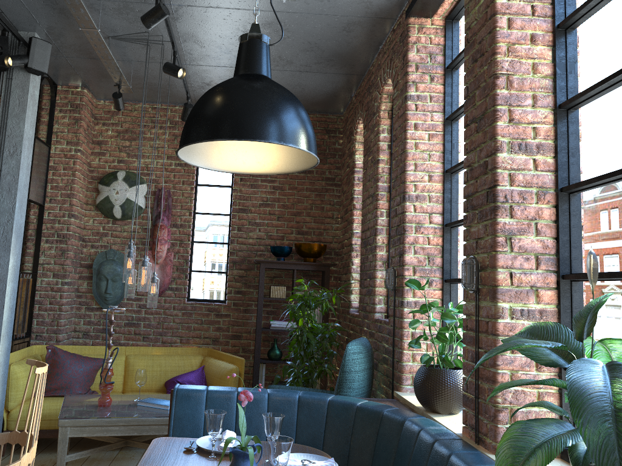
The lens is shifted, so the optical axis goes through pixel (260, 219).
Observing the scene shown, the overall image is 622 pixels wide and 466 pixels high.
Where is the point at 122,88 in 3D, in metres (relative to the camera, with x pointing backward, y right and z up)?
(-5.01, -1.29, 1.23)

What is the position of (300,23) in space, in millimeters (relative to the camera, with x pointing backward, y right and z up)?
(-3901, 289, 1429)

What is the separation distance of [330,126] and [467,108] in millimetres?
3409

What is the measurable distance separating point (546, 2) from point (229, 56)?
276 cm

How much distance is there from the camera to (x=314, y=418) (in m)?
2.88

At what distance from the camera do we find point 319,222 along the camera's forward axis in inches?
223

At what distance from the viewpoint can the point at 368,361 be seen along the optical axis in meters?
3.39

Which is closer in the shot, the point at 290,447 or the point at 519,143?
the point at 290,447

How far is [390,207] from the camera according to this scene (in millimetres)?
4061

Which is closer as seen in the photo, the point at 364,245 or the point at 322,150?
the point at 364,245

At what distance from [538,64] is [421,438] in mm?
1644

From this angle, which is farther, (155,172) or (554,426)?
(155,172)

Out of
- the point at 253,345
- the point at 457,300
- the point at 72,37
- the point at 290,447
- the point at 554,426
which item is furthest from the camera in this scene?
the point at 253,345

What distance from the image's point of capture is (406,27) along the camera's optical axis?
3547 mm

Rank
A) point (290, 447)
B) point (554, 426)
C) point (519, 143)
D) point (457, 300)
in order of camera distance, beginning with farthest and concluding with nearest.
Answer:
point (457, 300) → point (519, 143) → point (290, 447) → point (554, 426)

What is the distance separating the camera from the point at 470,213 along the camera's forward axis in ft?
7.68

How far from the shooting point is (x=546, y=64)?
2194 mm

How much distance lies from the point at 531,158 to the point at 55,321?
441 cm

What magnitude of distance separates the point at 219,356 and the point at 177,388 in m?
2.28

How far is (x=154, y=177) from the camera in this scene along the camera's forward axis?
569 cm

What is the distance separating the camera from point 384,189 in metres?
4.09

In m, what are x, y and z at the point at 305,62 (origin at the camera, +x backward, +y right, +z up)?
(-4.56, 0.39, 1.34)

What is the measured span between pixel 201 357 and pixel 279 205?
1752 mm
